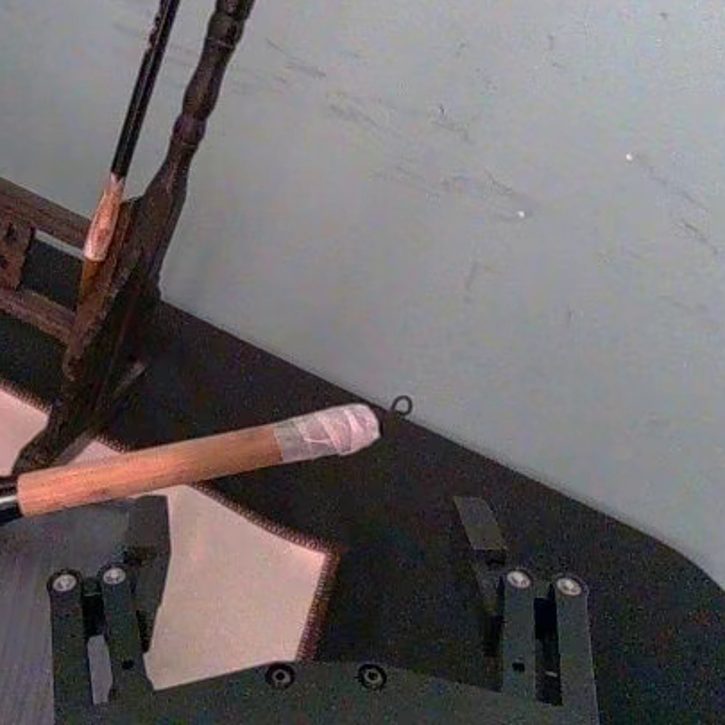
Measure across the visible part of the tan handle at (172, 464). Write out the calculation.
True span ≈ 11.5 cm
Edge pixels: (19, 495), (377, 423)
Span in pixels = √((377 - 19)² + (495 - 423)²) = 365 px
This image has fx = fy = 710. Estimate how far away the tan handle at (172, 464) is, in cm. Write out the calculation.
Depth = focal length · true span / span in pixels = 710 · 11.5 / 365 = 22.4 cm
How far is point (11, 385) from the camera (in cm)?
35.8
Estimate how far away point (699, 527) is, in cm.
44.9
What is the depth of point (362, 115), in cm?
41.8
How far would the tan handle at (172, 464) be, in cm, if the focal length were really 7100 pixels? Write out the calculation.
Depth = focal length · true span / span in pixels = 7100 · 11.5 / 365 = 223.7 cm
